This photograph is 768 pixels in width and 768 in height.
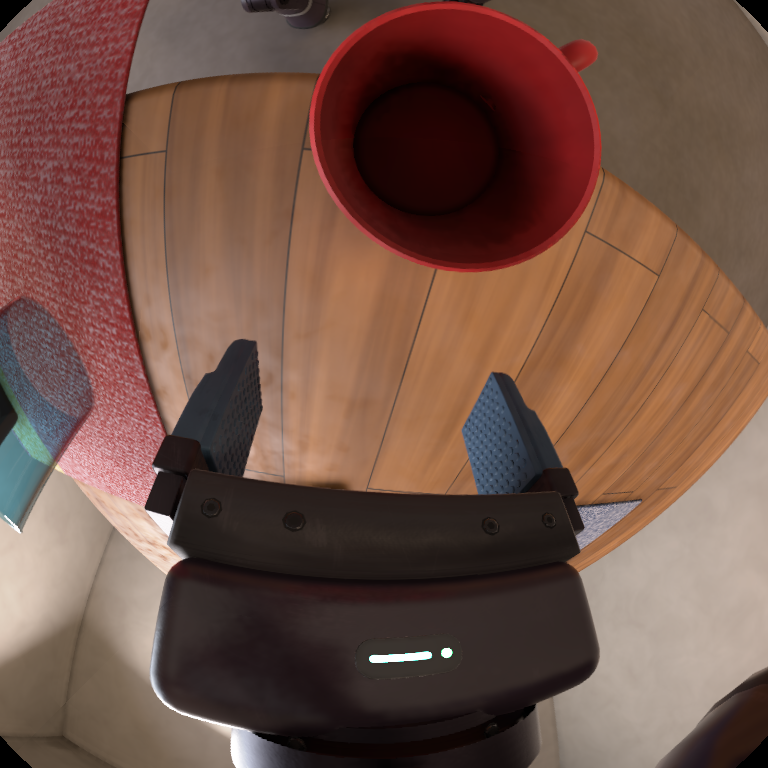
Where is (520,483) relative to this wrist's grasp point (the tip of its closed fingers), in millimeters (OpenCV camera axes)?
(51, 30, -37)

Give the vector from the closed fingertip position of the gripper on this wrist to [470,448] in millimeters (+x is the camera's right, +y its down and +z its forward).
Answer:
(44, 26, 6)

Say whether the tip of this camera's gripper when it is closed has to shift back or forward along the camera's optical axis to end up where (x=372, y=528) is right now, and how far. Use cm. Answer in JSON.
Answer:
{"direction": "back", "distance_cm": 7.2}

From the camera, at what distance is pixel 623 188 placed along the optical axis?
0.137 metres

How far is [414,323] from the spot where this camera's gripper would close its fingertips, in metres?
0.089

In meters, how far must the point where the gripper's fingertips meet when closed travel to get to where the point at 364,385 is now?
0.106

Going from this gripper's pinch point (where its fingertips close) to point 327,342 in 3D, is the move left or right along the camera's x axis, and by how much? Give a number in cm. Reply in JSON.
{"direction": "left", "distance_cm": 3.4}

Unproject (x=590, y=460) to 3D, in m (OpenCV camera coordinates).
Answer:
(0.250, 0.093, 0.316)

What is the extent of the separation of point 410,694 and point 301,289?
0.650 ft

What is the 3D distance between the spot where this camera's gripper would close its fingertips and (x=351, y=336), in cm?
8.8

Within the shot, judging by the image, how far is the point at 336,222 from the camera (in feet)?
0.531

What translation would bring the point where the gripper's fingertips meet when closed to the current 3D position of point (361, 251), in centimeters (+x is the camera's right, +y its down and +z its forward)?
(-0.8, -8.1, 4.2)

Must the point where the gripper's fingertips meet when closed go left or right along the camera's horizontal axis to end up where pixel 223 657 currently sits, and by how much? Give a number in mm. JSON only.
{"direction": "left", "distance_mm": 21}

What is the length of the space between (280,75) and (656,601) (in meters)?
3.251

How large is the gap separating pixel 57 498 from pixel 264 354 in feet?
10.814

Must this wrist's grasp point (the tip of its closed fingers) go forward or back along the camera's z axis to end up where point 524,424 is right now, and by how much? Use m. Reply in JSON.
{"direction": "back", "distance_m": 0.028}

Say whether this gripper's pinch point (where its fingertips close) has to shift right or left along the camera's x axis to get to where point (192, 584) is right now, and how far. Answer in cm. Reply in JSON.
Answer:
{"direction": "left", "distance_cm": 2.9}

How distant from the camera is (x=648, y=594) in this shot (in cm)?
151.4

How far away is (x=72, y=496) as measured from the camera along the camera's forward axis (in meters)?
1.779

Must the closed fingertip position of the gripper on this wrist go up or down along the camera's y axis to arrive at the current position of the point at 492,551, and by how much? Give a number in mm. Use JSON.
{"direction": "down", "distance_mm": 34}
